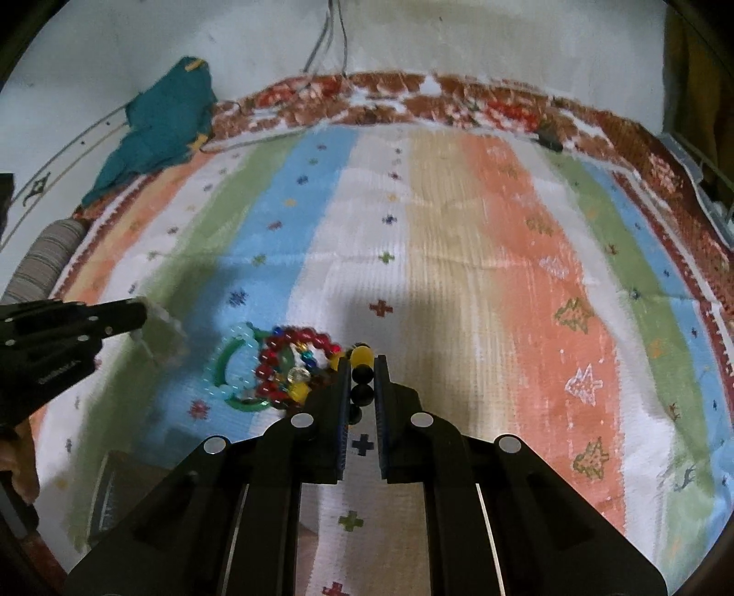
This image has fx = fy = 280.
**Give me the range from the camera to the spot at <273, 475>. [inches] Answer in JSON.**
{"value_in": 2.1}

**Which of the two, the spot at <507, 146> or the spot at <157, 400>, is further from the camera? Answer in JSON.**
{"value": "spot at <507, 146>"}

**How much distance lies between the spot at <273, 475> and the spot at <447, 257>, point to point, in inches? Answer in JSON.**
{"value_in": 10.1}

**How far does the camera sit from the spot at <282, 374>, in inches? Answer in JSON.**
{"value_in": 8.1}

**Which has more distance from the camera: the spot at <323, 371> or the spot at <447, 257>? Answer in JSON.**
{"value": "spot at <447, 257>"}

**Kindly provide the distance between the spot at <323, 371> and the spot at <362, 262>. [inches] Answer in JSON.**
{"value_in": 4.6}

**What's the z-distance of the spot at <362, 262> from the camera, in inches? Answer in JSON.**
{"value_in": 10.9}

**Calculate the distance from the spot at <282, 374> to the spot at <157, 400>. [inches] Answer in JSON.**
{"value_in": 5.3}

